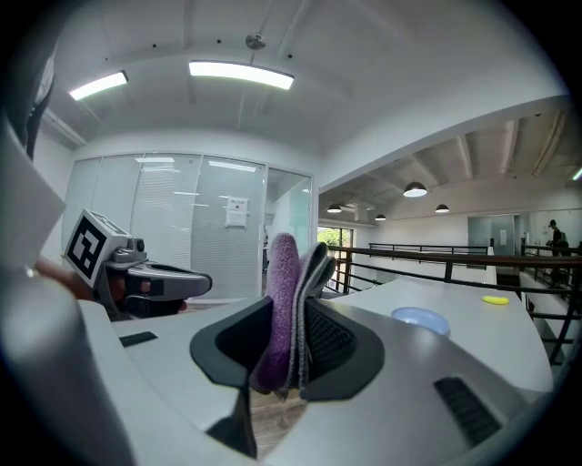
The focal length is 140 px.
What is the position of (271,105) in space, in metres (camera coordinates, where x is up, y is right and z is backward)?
(2.551, -0.399, -2.194)

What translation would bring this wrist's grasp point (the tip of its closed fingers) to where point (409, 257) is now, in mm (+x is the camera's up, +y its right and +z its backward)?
(-227, 1272, -1079)

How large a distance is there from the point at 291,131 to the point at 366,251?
2.778 m

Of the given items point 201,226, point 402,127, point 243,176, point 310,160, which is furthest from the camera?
point 310,160

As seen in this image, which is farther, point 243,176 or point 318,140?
point 318,140

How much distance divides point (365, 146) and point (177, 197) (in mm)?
3060

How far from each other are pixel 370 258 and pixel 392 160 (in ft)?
20.863

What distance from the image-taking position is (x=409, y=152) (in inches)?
49.21

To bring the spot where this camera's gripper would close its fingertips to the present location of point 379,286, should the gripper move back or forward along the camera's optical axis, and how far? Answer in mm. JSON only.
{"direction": "forward", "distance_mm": 804}

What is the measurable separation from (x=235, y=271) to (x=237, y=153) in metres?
2.099

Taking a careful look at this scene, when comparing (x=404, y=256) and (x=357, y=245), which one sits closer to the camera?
(x=404, y=256)

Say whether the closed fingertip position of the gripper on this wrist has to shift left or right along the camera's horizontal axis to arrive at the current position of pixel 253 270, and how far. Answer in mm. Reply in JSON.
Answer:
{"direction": "left", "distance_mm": 657}

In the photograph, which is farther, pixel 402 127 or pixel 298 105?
pixel 298 105

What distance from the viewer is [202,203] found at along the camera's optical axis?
1976mm

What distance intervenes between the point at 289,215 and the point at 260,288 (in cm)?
153.2

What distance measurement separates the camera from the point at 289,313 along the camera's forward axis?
9.5 centimetres

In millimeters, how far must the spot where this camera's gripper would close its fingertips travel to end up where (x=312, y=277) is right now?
29

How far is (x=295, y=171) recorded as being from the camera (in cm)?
261.2

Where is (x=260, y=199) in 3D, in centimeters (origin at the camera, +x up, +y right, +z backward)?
(55.0, -54.1, -236.1)

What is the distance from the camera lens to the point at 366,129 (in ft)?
5.612

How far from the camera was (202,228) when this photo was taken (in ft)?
6.496

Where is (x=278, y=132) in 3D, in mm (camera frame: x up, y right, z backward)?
(2044, -258, -2490)

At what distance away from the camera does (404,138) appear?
46.42 inches

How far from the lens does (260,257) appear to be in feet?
7.733

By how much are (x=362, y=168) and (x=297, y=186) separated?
1.335 meters

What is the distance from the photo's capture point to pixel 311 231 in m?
2.726

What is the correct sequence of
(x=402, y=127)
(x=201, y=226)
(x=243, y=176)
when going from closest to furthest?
(x=402, y=127) < (x=201, y=226) < (x=243, y=176)
